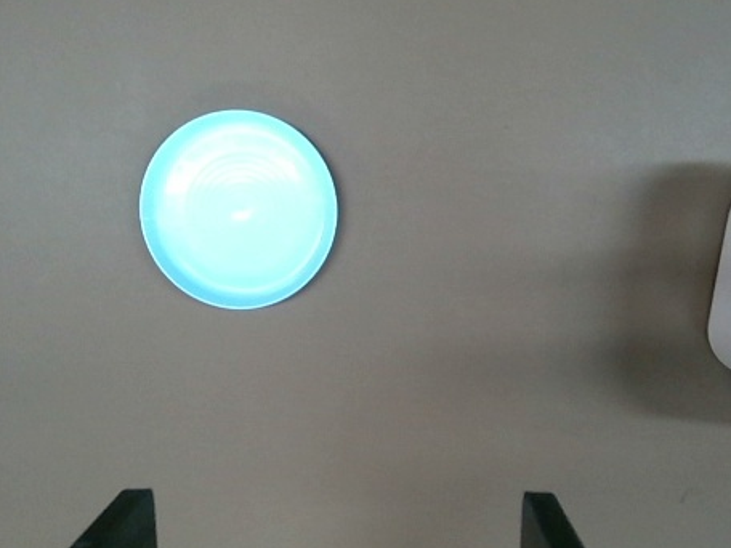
Quick one: is the blue plate at (x=238, y=193) under 0.23 m wide? True or false? -> true
